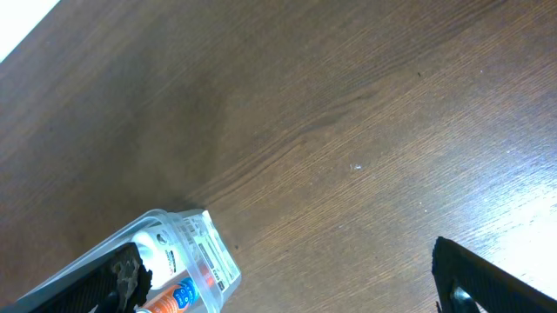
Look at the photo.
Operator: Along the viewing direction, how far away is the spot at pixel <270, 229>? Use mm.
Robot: 355 millimeters
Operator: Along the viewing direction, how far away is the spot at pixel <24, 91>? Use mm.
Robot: 472 millimeters
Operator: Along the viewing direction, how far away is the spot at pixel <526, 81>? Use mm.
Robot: 290 millimeters
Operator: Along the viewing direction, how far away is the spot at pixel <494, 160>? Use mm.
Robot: 295 millimeters
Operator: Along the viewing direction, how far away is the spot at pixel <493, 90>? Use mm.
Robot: 297 millimeters
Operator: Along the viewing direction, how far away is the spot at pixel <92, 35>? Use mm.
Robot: 439 millimeters
